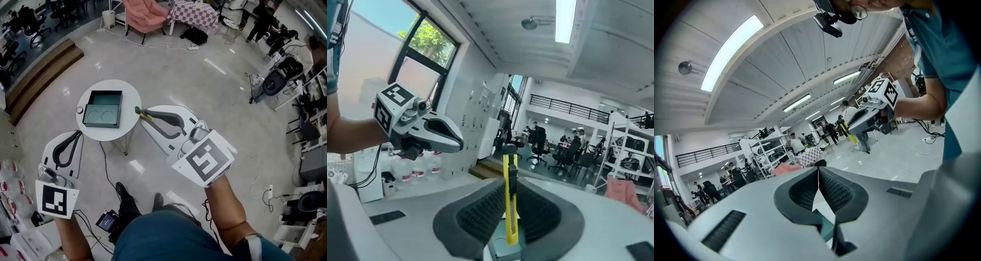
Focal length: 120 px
**Need depth of the surface at 558,89 from the camera. Report lengths in feet. Return JSON.**
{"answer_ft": 18.9}

**Is the separation between the surface at 569,65 and the camera under 3 feet? Return JSON.**
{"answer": false}

**What's the camera depth reading for the surface at 529,55 (feet)? Return JSON.**
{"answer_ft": 9.7}

**Tell me the distance from the viewpoint to the surface at 534,73. Report lengths in feet. Return JSON.**
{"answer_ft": 10.8}

**How far does the surface at 496,44 lie from the point of view of this shot (feet)? Return JSON.**
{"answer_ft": 9.6}

**The surface at 436,49 vs the surface at 561,177: is the first one nearer the camera? Return JSON.**
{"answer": true}

**Next, the distance between the surface at 436,49 and the surface at 496,44. Report lengths in feet. Return JSON.**
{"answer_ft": 5.5}

**Using depth, how far is the surface at 558,89 from the surface at 569,65 (feet)? Return JSON.**
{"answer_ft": 13.1}

